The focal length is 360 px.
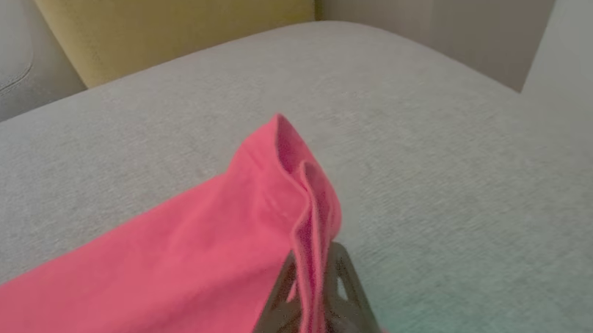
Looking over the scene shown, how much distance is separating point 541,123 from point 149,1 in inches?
14.76

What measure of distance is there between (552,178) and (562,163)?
1.5 centimetres

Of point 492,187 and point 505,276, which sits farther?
point 492,187

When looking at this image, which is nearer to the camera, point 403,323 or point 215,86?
point 403,323

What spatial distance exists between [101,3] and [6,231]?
285mm

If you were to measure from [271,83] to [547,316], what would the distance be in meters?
0.215

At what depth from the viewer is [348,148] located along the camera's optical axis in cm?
20.3

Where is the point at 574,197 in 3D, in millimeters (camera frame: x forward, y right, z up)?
(167, 134, -14)

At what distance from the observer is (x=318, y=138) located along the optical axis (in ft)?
0.696

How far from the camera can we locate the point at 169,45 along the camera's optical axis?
430 millimetres

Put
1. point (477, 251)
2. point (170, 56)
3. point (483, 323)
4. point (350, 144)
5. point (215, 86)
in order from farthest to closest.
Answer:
point (170, 56) > point (215, 86) > point (350, 144) > point (477, 251) > point (483, 323)

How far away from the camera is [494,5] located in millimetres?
395

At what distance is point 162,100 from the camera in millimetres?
264

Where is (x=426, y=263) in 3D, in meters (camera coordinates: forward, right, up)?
(0.145, 0.055, -0.040)

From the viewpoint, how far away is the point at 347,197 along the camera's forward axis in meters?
0.175

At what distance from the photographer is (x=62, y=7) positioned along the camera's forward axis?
39.2 cm

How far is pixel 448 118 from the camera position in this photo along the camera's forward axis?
21.9 cm

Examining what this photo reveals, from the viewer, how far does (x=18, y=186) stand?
0.681 ft

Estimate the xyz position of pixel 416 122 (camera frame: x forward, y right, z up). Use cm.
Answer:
(22.0, 7.2, 2.6)

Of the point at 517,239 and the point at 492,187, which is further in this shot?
the point at 492,187

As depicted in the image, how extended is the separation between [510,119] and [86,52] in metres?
0.423

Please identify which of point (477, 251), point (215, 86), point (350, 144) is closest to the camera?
point (477, 251)

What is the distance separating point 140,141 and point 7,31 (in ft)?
1.377
